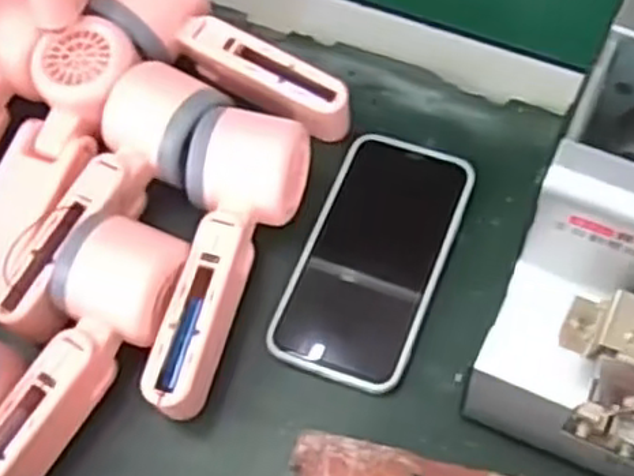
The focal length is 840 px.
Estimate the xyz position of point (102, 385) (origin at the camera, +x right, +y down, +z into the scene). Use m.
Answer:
(-0.110, 0.076, 0.437)

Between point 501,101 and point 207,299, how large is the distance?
21.3cm

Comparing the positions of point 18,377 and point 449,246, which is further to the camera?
point 449,246

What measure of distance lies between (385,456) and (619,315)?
0.12 m

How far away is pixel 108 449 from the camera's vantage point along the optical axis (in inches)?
16.84

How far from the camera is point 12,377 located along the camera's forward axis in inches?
15.96

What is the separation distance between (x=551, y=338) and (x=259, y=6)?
0.31 metres

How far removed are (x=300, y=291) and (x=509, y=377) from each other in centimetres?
14.1

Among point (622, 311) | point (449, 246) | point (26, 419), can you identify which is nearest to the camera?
point (622, 311)

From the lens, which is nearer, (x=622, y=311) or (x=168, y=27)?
(x=622, y=311)

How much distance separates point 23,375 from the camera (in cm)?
40.7

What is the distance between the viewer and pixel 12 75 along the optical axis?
1.653ft

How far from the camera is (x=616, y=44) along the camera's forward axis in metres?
0.35

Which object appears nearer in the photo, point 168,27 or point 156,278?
point 156,278

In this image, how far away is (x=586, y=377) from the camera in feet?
1.13

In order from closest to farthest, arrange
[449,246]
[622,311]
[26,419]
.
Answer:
[622,311]
[26,419]
[449,246]

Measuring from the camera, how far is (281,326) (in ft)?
1.46

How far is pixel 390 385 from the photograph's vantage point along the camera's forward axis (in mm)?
432

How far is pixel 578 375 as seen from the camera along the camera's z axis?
34.4 centimetres

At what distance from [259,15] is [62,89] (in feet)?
0.46

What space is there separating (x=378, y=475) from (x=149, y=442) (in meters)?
0.13

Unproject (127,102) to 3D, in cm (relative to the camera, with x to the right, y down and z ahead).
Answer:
(-10.2, -7.3, 46.5)

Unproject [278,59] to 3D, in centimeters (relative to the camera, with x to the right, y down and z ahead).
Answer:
(-2.1, -10.2, 48.4)
